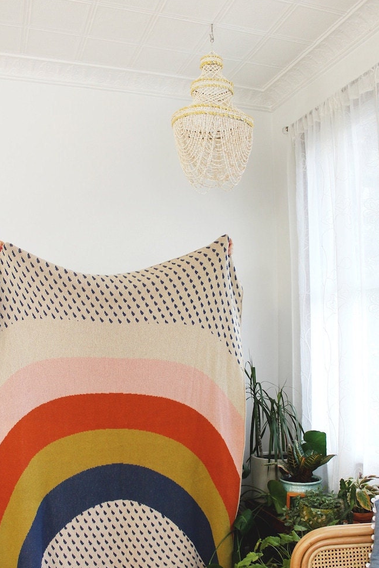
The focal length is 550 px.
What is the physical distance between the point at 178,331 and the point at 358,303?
0.83 m

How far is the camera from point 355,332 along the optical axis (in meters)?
2.52

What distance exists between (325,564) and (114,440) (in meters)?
0.98

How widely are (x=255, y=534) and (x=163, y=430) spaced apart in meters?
0.70

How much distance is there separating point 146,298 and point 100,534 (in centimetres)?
99

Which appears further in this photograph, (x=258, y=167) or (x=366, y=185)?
(x=258, y=167)

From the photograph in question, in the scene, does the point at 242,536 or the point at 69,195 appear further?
the point at 69,195

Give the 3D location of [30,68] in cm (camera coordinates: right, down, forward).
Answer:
(-84, -115, 300)

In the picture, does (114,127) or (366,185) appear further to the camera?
(114,127)

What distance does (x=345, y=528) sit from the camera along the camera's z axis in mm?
1779

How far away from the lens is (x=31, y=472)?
84.8 inches

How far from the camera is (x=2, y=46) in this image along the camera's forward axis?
111 inches

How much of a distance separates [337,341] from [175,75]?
1716 mm

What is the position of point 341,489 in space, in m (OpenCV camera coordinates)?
(0.62, 0.83, 2.21)

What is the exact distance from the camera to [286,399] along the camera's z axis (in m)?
3.23

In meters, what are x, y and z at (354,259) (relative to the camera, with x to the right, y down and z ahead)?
(0.76, -0.11, 2.55)

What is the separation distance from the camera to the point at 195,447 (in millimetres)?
2342

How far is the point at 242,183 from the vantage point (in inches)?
134

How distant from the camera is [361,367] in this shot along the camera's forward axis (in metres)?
2.48

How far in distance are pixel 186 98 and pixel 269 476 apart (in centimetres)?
218

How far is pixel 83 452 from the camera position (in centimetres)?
226
